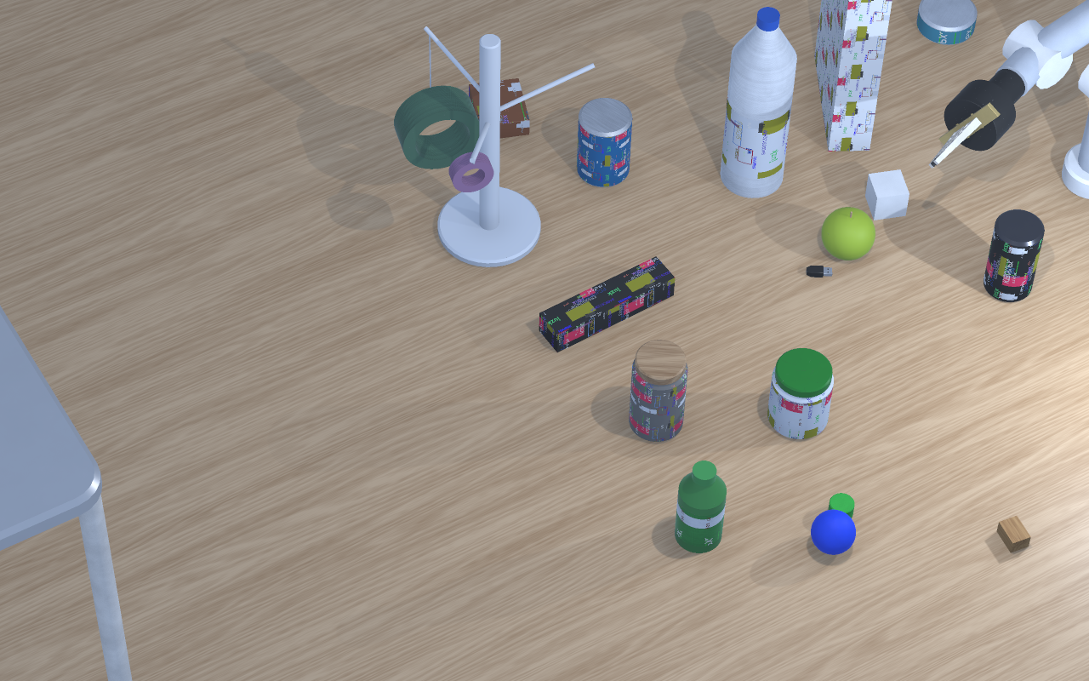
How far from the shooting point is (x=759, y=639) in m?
3.616

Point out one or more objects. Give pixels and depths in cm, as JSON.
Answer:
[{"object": "jar", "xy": [658, 391], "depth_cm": 371.8}, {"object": "block", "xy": [886, 194], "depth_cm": 402.7}]

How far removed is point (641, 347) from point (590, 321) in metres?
0.172

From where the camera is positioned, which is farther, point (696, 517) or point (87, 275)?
point (87, 275)

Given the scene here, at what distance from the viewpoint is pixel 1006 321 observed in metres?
3.947

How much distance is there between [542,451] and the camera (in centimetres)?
379.4

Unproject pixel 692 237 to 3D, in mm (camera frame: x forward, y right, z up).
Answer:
(4032, 203, 141)

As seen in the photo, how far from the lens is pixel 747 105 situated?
3.944 meters

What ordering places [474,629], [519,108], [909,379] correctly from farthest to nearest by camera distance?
[519,108] → [909,379] → [474,629]

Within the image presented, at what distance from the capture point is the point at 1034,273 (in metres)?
3.948

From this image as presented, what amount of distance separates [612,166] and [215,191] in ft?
1.811

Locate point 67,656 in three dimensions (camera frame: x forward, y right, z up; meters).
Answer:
(3.583, -0.582, -0.386)

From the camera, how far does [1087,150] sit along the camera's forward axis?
4.046 m

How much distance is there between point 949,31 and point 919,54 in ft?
0.178

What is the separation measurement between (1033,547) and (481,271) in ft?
2.739

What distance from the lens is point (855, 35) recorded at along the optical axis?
155.97 inches

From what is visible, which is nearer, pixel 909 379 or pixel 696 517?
pixel 696 517

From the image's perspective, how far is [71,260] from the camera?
13.080 ft
